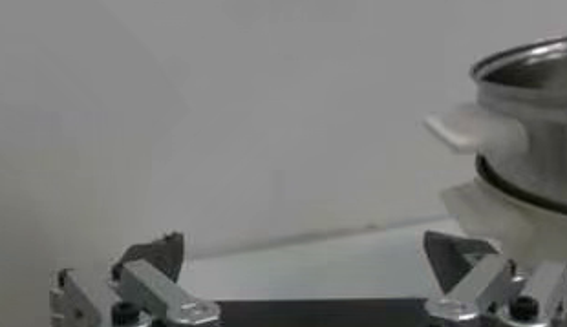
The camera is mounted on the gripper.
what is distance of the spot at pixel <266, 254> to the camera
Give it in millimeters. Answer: 718mm.
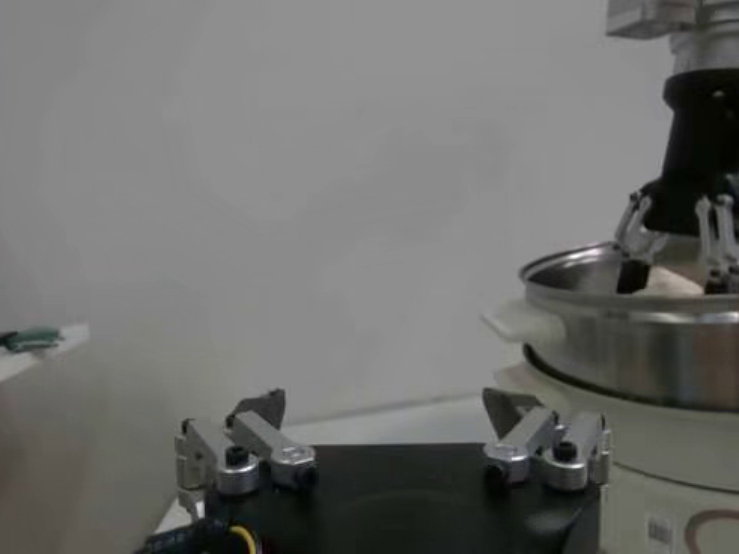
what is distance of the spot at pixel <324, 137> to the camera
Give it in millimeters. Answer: 684mm.
